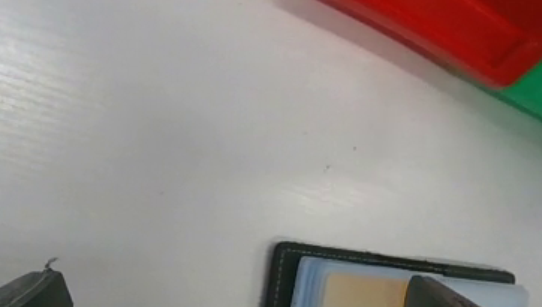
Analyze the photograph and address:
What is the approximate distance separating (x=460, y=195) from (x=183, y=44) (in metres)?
0.166

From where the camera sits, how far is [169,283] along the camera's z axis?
0.253m

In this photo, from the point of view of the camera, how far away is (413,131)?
12.59 inches

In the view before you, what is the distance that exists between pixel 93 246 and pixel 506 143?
22.9 centimetres

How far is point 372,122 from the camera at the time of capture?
306mm

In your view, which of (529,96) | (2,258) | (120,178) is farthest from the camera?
(529,96)

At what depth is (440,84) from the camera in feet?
1.081

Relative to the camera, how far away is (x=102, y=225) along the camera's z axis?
9.42 inches

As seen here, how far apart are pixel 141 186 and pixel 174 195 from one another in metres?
0.014

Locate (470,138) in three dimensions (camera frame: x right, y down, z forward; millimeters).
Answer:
(103, -7, 340)

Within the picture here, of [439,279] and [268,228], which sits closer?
[268,228]

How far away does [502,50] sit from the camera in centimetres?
29.6

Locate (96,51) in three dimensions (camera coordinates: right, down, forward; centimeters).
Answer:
(-6.4, -3.7, 24.0)

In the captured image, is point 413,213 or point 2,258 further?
point 413,213

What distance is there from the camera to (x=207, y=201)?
26.2 cm

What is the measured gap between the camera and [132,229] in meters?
0.245

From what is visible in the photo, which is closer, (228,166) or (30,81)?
(30,81)

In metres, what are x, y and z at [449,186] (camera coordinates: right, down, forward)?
(0.091, 0.017, 0.333)

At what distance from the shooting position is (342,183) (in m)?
0.297

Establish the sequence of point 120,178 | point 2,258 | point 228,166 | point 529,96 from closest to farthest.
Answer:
point 2,258
point 120,178
point 228,166
point 529,96

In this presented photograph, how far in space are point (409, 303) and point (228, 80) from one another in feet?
0.487

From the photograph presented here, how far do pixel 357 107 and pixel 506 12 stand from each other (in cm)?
8.8

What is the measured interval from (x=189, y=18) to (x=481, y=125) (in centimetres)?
16.9
